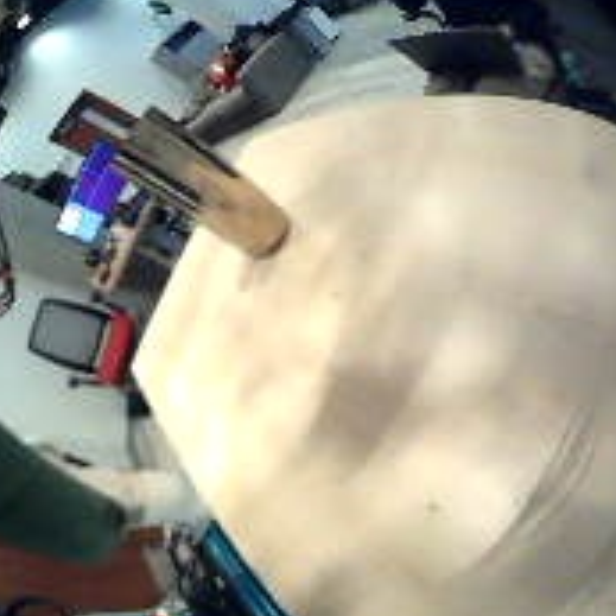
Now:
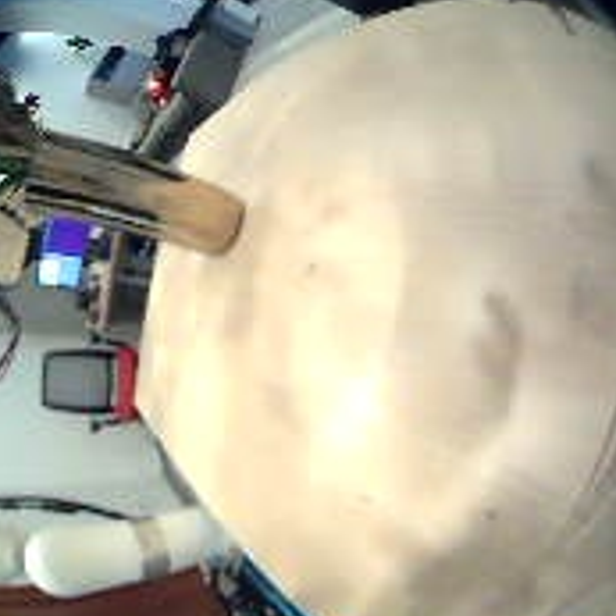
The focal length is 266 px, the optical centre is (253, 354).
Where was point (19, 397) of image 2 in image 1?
[8, 333]
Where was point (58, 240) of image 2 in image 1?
[86, 192]
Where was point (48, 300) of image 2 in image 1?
[58, 247]
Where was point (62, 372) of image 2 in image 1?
[55, 320]
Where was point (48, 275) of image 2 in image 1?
[66, 224]
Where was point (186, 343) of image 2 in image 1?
[204, 327]
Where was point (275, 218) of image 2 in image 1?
[316, 244]
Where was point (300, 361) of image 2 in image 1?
[310, 368]
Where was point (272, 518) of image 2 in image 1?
[251, 494]
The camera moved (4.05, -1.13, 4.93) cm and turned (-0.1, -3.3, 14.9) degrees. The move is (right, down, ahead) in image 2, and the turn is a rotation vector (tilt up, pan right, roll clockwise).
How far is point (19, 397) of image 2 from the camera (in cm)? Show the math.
Same point in image 1: (8, 333)
Lens distortion: too large to triangulate
Depth: about 157.2 cm
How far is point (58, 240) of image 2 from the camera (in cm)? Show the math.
Same point in image 1: (86, 192)
Lens distortion: too large to triangulate
Depth: about 151.9 cm
